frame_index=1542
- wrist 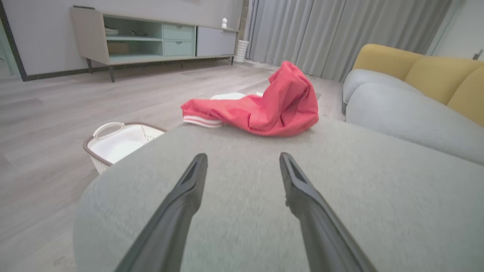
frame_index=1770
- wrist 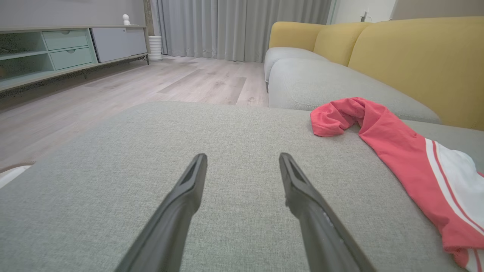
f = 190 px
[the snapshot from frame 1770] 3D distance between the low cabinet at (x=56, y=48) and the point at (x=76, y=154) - 6.0 ft
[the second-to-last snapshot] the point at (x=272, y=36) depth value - 11.5 ft
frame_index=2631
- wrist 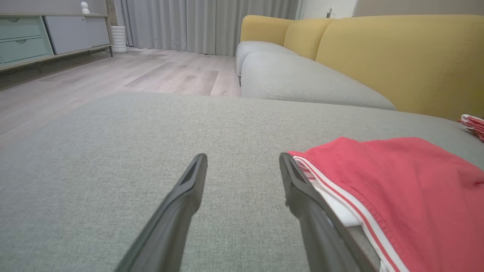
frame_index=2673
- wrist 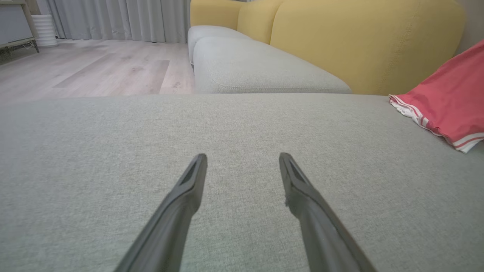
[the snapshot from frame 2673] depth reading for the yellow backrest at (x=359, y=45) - 2.3 ft
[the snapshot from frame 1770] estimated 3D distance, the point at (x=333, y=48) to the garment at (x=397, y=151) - 6.4 ft
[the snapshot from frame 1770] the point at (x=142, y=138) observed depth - 1.0 ft
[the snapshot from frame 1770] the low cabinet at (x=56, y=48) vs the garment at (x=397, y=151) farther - The low cabinet
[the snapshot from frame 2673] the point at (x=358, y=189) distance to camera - 0.6 ft
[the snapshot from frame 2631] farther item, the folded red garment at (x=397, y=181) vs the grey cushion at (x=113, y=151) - The grey cushion
